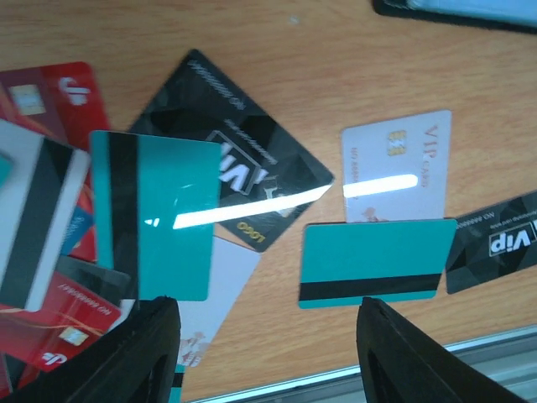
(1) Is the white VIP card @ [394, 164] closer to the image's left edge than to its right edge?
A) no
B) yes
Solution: A
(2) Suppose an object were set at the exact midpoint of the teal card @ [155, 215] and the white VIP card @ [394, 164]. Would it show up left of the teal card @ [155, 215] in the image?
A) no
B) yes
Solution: A
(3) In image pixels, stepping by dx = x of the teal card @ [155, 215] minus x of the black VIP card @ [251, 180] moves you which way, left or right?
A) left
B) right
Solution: A
